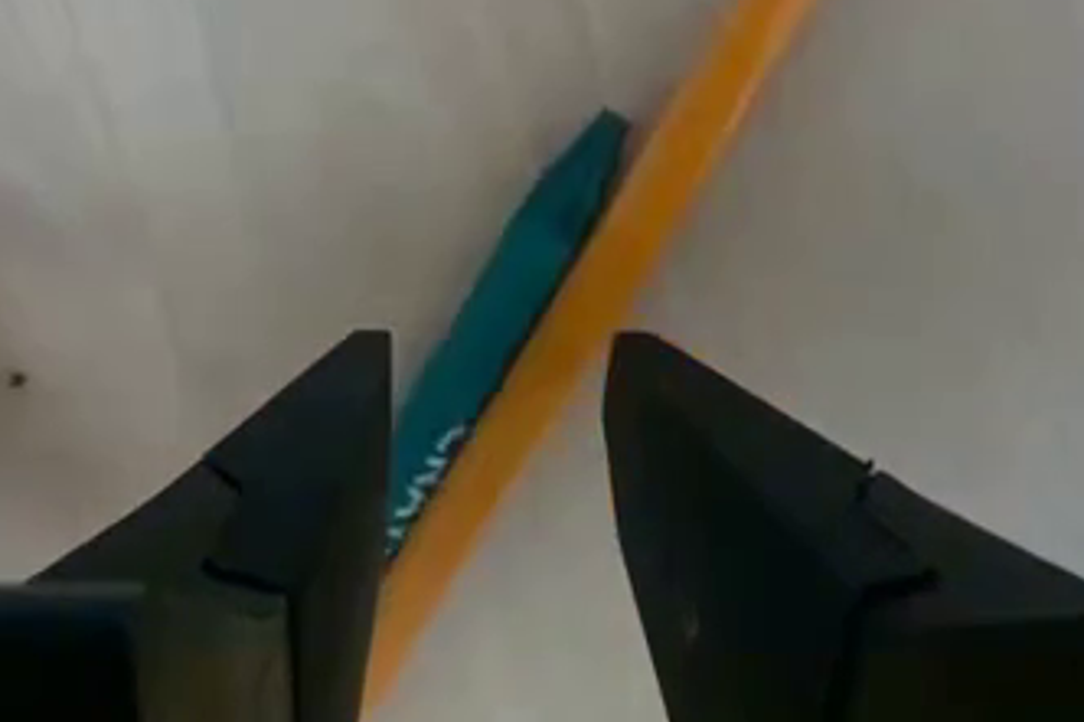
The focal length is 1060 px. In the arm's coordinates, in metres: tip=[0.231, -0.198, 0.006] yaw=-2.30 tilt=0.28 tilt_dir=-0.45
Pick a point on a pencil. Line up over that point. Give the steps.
Pencil: pixel (710, 148)
Going straight down, the gripper lands at: (505, 370)
Error right in the picture ≈ 0.023 m
Error up in the picture ≈ 0.024 m
Picture right, in the arm's axes = (cos(yaw), sin(yaw)) = (cos(-2.30), sin(-2.30)) = (-0.666, -0.746)
Picture up, in the arm's axes = (-sin(yaw), cos(yaw)) = (0.746, -0.666)
Move = error right * picture right + error up * picture up = 0.023 * (-0.666, -0.746) + 0.024 * (0.746, -0.666) = (0.003, -0.033) m
New position = tip + move = (0.231, -0.198) + (0.003, -0.033) = (0.234, -0.231) m
Distance to move = sqrt(0.003^2 + (-0.033)^2) = 0.033 m
Lined up before the move (within 0.02 m)? 0.033 >= 0.02, so no
